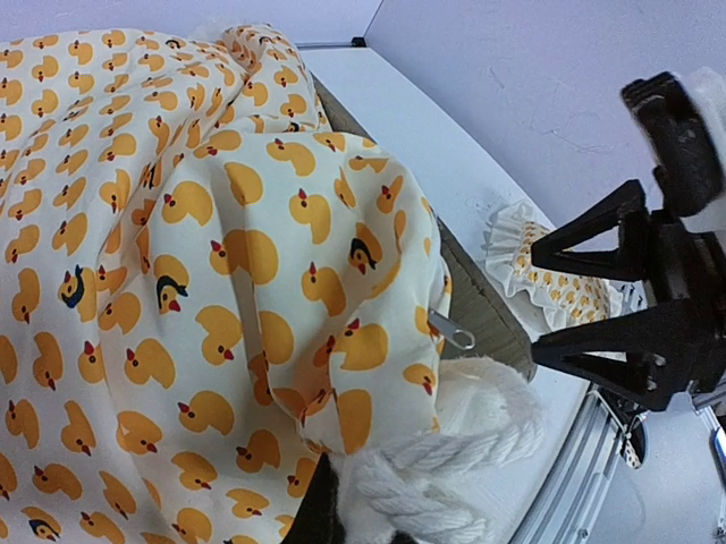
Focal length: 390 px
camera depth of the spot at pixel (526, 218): 54 cm.
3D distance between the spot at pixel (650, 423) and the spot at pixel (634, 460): 9 cm.
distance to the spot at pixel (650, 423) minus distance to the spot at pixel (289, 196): 32 cm.
